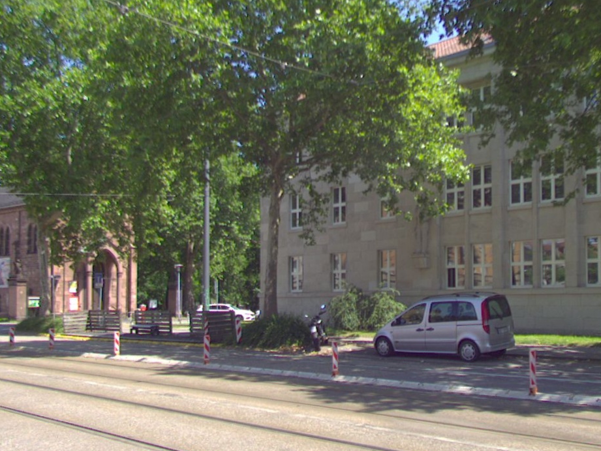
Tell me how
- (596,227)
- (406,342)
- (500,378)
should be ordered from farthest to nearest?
(596,227), (406,342), (500,378)

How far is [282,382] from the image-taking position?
12.3 meters

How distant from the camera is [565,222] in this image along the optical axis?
2606cm

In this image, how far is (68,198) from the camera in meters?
34.9

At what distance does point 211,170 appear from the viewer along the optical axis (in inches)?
1158

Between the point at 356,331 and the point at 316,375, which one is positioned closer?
the point at 316,375

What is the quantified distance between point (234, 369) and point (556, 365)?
26.9 ft

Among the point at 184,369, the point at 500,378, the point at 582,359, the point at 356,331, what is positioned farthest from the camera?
the point at 356,331

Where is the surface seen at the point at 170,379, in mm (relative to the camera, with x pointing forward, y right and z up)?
(12911, -2579, -2991)

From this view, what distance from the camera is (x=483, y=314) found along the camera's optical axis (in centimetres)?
1677

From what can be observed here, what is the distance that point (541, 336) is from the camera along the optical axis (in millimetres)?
24712

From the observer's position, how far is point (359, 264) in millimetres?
33405

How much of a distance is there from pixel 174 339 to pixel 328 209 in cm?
877

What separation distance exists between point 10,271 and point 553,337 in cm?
4790

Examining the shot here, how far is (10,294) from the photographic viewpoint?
51.7 meters

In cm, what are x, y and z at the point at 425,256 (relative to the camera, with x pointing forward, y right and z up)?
(3038, 588, -140)

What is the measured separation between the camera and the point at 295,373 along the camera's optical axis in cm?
1432

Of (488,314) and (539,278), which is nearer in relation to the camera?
(488,314)

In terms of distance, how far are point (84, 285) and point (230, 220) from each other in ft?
54.6

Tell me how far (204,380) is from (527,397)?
625 centimetres

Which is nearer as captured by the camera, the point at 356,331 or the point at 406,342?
the point at 406,342

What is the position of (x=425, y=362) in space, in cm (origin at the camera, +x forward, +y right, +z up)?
(1804, 356, -377)

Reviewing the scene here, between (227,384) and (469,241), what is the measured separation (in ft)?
64.6
